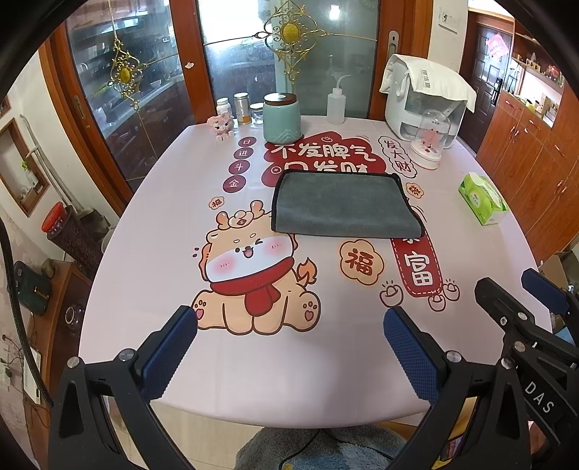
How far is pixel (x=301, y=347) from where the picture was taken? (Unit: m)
0.295 meters

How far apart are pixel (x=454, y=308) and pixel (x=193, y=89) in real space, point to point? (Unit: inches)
39.2 inches

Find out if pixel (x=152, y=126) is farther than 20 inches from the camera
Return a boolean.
true

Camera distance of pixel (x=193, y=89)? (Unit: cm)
61.9 centimeters

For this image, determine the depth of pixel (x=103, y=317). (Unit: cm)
31.4 centimeters

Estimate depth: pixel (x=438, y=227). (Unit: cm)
40.8 centimeters

